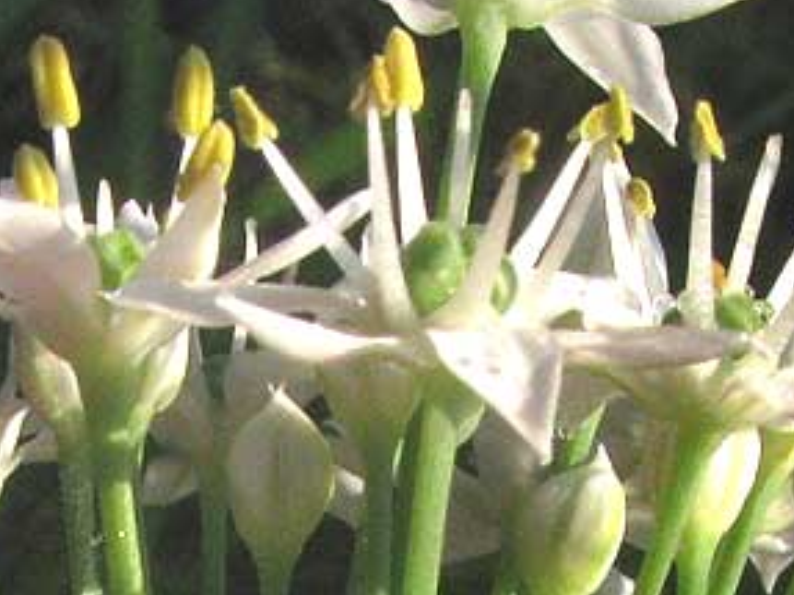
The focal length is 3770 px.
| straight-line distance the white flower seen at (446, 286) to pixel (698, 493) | 0.7 cm. |
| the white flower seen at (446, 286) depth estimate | 7.9 cm. |
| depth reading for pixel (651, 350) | 7.6 cm. |
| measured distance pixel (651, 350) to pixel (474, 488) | 0.9 cm. |
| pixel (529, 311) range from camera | 8.0 cm. |
